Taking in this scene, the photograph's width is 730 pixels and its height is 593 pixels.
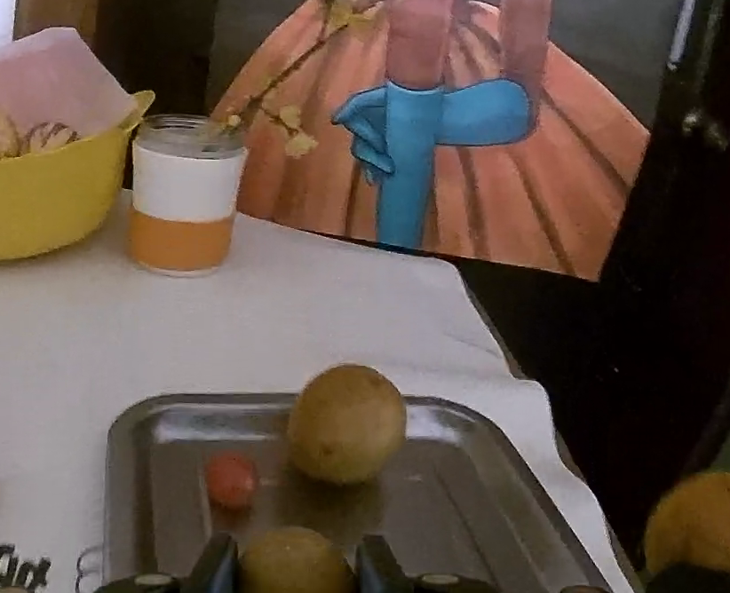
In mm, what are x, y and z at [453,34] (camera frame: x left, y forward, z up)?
(-115, 777, 331)

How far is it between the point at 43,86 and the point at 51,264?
0.14 meters

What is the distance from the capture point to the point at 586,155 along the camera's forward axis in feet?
2.87

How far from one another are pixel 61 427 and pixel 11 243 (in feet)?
0.60

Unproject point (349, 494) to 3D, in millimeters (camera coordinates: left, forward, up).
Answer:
(7, 299, -93)

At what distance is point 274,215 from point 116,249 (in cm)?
37.3

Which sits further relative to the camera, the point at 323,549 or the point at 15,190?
the point at 15,190

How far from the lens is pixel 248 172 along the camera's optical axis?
32.42 inches

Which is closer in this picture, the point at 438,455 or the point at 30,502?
the point at 30,502

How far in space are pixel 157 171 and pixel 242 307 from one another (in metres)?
0.11

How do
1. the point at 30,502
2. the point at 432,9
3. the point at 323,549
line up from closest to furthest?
the point at 323,549 → the point at 30,502 → the point at 432,9

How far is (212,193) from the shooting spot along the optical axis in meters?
0.45

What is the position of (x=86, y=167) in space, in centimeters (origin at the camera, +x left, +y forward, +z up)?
(18.5, 41.2, 9.2)

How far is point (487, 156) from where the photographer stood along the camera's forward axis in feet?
2.81

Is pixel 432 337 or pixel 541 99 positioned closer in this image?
pixel 432 337

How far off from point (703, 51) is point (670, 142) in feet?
0.50

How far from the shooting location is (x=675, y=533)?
0.525ft

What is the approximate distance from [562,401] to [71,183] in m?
0.88

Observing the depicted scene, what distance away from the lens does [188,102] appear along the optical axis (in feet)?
2.53

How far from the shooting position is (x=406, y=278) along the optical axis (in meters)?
0.56

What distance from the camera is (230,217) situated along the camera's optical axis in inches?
18.93

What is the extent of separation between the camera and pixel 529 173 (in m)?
0.87

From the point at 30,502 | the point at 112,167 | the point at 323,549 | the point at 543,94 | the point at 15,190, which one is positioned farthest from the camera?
the point at 543,94
